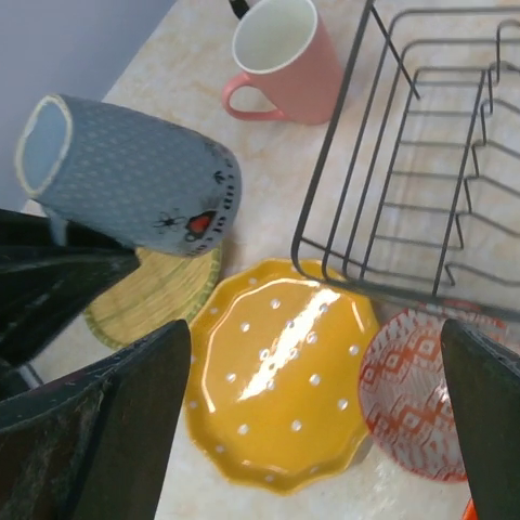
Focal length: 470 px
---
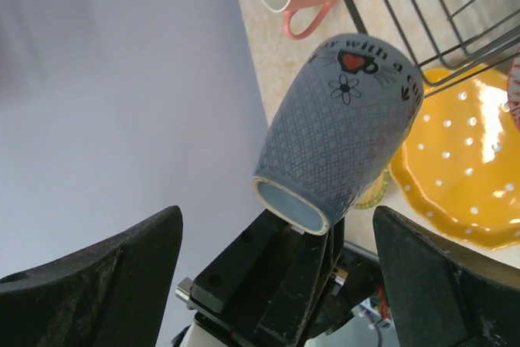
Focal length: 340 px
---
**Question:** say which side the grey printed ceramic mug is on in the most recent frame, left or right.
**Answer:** Right.

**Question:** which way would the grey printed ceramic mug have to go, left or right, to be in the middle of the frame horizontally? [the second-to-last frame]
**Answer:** Right.

